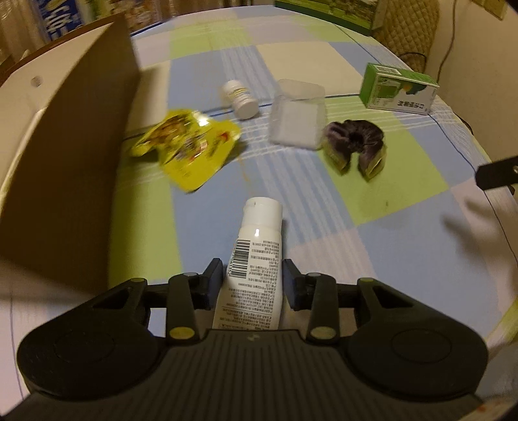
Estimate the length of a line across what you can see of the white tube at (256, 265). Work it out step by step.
Physical size ≈ 3.1 cm
Endpoints: (229, 261), (281, 269)
Apparent size = √((281 - 229)² + (269 - 261)²) = 53 px
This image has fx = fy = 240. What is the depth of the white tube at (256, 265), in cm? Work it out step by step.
Distance = focal length × physical size / apparent size = 240 × 3.1 / 53 = 14.0 cm
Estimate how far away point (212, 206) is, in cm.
20.1
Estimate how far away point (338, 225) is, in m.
0.192
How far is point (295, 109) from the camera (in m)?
0.264
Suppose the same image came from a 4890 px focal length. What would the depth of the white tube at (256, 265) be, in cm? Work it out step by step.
Distance = focal length × physical size / apparent size = 4890 × 3.1 / 53 = 286.0 cm
